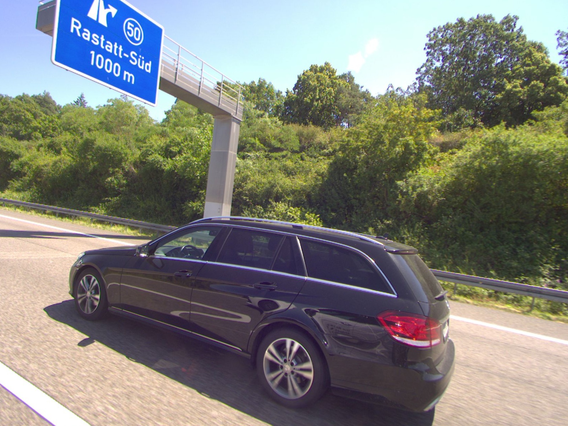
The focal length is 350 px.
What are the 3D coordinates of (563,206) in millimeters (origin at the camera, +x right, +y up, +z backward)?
(11328, 246, -14842)

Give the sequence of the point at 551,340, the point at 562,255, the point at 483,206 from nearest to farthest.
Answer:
the point at 551,340
the point at 562,255
the point at 483,206

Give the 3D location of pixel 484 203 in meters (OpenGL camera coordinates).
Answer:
(8.63, 0.39, -15.66)

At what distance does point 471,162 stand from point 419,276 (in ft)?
45.5

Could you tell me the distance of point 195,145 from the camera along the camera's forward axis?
20.7 metres

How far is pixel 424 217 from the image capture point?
17.2 metres

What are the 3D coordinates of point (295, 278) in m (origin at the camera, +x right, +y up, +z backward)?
(0.11, -0.61, -3.41)

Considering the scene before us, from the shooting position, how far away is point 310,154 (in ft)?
81.7

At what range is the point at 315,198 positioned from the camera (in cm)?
1921

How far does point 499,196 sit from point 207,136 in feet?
51.2

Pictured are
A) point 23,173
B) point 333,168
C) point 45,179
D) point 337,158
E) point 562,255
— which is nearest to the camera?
point 562,255

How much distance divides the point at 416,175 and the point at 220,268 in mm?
15460

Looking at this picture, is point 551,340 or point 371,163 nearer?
point 551,340

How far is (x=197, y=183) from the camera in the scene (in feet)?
69.8

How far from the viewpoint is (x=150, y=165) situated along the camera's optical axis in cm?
2429

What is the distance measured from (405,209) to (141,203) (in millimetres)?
16382

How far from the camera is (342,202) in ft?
60.2

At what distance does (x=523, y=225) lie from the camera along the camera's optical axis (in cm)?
1513

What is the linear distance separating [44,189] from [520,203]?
3613 centimetres

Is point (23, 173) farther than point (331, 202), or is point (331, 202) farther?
point (23, 173)

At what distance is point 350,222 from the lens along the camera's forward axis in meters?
19.0

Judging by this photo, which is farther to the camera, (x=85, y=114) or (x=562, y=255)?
(x=85, y=114)

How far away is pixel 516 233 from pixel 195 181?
1598 cm
